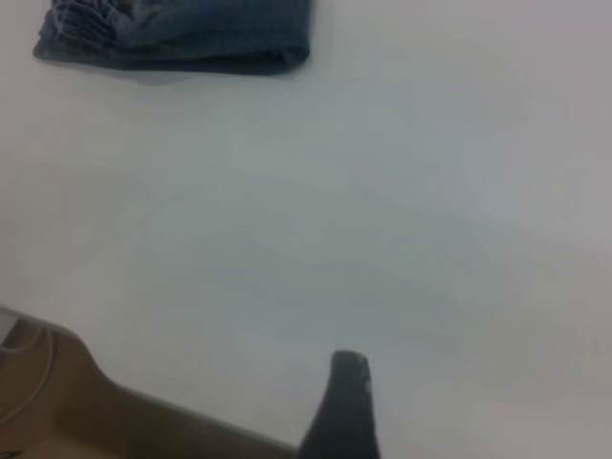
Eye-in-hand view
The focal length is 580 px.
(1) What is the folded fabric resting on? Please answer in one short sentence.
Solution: The fabric is resting on a pale, whitish tabletop.
(2) Can you tell if point (75,118) is more than 100 cm away from the camera? Answer yes or no.
Solution: No
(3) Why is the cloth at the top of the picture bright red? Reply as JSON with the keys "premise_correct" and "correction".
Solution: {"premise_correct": false, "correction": "The cloth at the top is dark blue, not bright red."}
(4) How far does point (259,157) sit from the pants at (182,38)?
Solution: Approximately 13.6 cm
(5) The pants at (182,38) are less than 100 cm from camera, true? Answer yes or no.
Solution: Yes
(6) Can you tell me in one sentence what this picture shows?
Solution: A plain whitish tabletop seen from above, with a piece of dark blue fabric at the top edge, a dark gripper finger poking in from the bottom, and a brownish area with a thin cable at the lower left.
